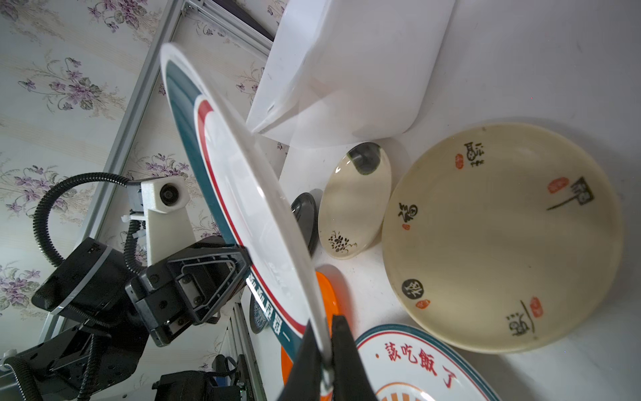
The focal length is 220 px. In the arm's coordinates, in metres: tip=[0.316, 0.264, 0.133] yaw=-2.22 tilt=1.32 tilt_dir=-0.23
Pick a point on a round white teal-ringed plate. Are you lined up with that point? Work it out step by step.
Round white teal-ringed plate: pixel (415, 369)
Going straight down, the gripper lands at: (465, 340)
Offset right in the image ~ -0.052 m
Offset up in the image ~ -0.014 m
Image right, in the arm's axes = (cos(yaw), sin(yaw)) = (cos(-2.22), sin(-2.22)) = (-0.605, -0.797)
Image up, in the arm's axes = (-sin(yaw), cos(yaw)) = (0.797, -0.605)
Move = offset right * image right + offset up * image up = -0.052 * (-0.605, -0.797) + (-0.014) * (0.797, -0.605) = (0.020, 0.050) m
Goal = tip + move = (0.316, 0.264) + (0.020, 0.050) = (0.336, 0.314) m
Distance to move = sqrt(0.020**2 + 0.050**2) = 0.054 m
Lined up (within 0.02 m)? 0.054 >= 0.02, so no
